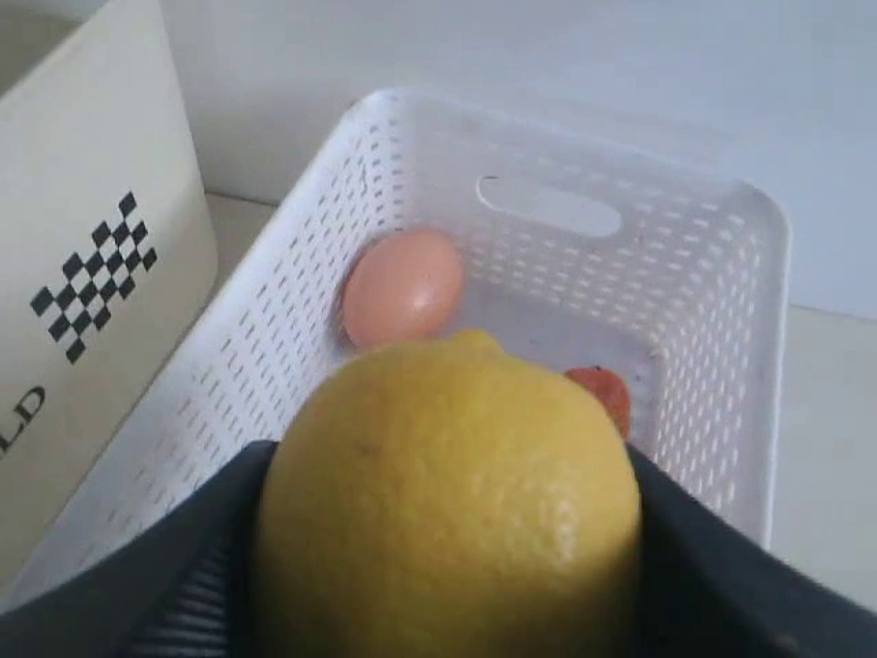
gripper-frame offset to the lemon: 0.0 cm to the right, then 2.6 cm up, then 3.1 cm back.
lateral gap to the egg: 1.3 cm to the left.
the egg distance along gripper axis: 13.8 cm.
